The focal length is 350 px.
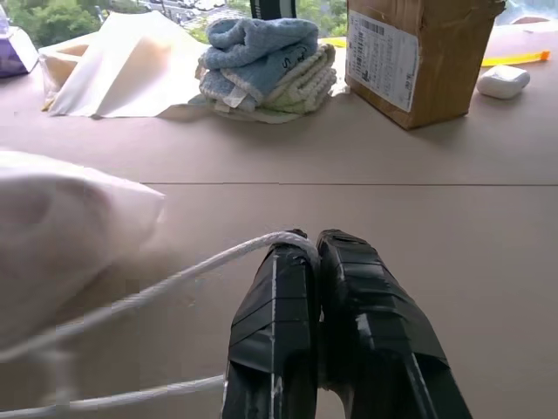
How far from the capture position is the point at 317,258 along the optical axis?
3.23 inches

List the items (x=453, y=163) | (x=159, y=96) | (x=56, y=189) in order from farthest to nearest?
(x=159, y=96), (x=453, y=163), (x=56, y=189)

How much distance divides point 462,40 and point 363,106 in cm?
10.5

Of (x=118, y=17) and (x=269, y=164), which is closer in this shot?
(x=269, y=164)

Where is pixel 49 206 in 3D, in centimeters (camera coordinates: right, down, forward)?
(-12.1, -0.2, 18.4)

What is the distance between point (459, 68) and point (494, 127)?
6.1 cm

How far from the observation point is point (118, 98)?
0.418 metres

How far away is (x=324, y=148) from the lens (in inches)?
12.24

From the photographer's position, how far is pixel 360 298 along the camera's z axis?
0.212 feet

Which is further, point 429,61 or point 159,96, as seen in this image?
point 159,96

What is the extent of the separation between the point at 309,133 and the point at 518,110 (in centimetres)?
19.8

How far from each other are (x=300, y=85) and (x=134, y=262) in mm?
249

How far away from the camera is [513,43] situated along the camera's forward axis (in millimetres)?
434

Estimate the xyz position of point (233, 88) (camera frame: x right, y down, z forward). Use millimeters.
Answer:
(-43, -126, 355)

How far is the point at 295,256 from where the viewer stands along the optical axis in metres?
0.077

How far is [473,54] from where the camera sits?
30.1cm

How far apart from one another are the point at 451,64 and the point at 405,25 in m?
0.053

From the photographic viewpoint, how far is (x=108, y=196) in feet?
0.677

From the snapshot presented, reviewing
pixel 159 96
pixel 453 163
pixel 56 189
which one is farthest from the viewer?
pixel 159 96

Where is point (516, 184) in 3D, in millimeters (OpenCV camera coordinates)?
(177, -19, 249)

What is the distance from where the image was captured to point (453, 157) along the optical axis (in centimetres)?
28.1

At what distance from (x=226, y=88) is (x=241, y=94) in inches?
0.97

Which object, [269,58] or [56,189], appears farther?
[269,58]
